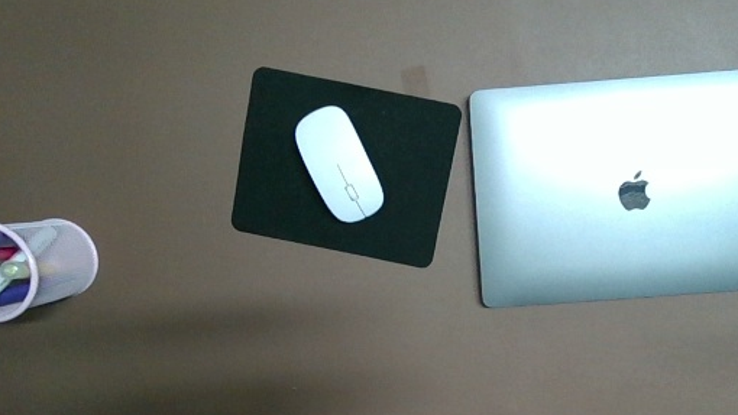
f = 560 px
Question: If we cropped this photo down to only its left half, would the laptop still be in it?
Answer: No

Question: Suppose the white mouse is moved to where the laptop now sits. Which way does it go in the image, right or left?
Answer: Right

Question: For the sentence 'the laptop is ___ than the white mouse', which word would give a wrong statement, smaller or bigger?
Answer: Smaller

